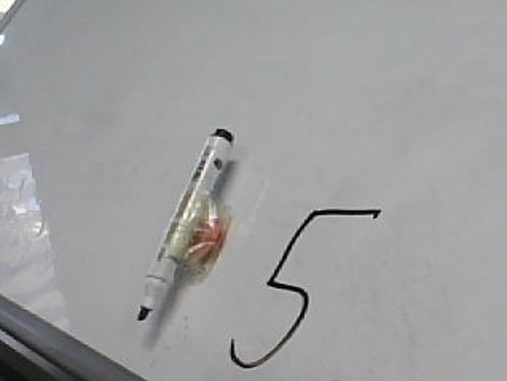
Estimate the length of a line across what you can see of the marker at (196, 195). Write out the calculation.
True size ≈ 13.2 cm
Endpoints: (142, 319), (226, 129)
Size in the image = √((226 - 142)² + (319 - 129)²) = 208 px
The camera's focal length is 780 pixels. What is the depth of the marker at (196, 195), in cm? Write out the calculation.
Distance from the camera = focal length × true size / size in the image = 780 × 13.2 / 208 = 49.5 cm
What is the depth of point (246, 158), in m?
0.514
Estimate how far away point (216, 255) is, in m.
0.481
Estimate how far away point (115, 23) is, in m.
0.733
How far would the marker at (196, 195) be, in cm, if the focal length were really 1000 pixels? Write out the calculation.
Distance from the camera = focal length × true size / size in the image = 1000 × 13.2 / 208 = 63.5 cm
